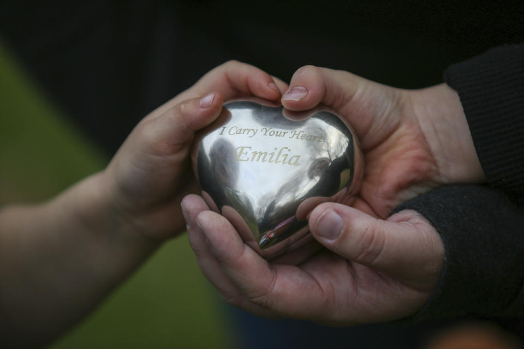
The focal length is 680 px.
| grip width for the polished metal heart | 7.2 centimetres |
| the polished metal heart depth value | 29.0 centimetres |
